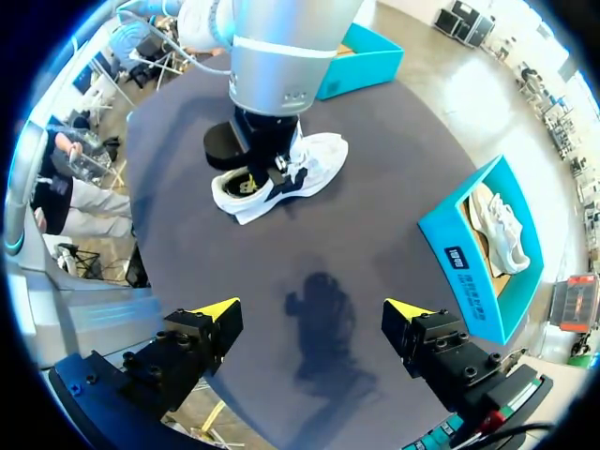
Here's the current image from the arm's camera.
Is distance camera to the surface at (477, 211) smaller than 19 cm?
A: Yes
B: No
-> B
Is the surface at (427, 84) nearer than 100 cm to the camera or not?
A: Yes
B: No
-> B
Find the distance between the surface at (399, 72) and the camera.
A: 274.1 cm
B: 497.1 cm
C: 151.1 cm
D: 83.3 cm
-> C
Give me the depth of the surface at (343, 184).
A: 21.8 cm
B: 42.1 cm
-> B
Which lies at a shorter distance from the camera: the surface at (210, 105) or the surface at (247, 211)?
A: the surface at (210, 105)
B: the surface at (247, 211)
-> B
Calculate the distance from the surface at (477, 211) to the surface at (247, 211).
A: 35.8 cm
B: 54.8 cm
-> B
